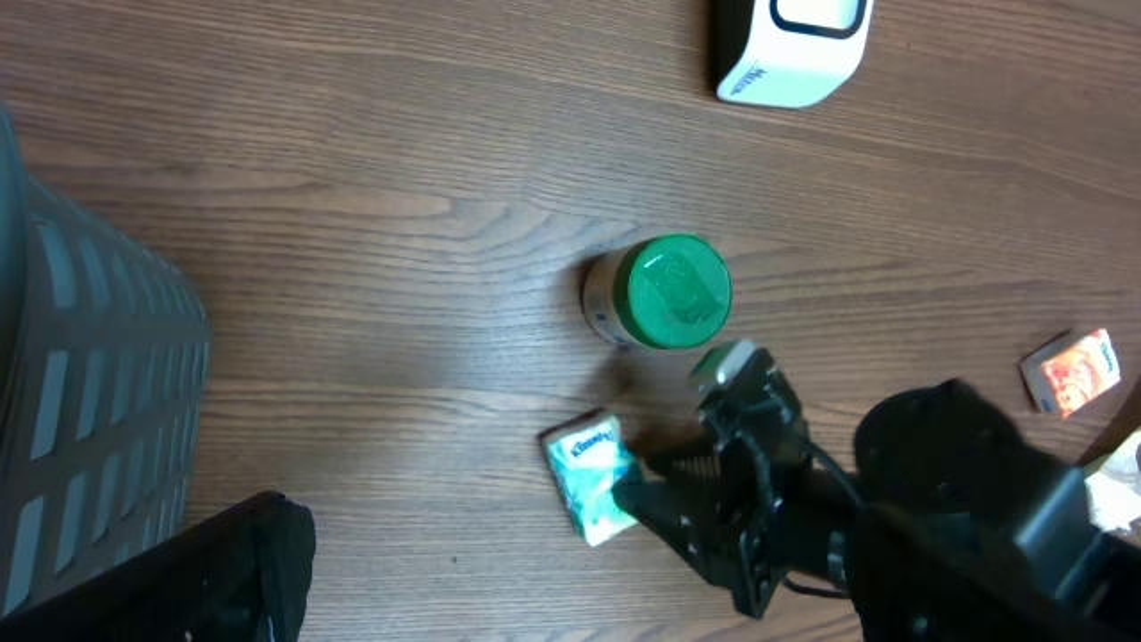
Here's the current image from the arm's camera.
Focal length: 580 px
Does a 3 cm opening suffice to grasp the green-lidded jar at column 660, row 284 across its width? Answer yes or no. No
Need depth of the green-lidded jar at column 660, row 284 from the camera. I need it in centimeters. 32.1 cm
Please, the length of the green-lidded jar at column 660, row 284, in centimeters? 9.3 cm
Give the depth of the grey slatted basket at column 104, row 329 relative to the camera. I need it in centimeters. 17.4 cm
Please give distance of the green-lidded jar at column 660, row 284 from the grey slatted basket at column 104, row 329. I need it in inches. 9.5 in
